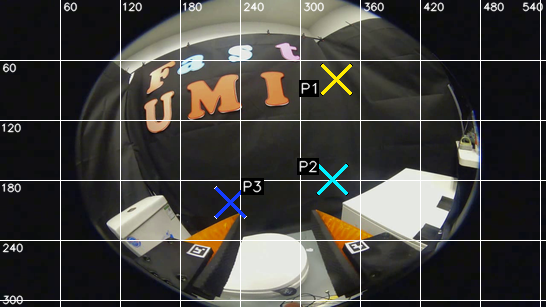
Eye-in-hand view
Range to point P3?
97.0cm.
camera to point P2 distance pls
106.4cm.
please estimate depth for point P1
94.6cm.
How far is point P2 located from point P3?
83.4cm.
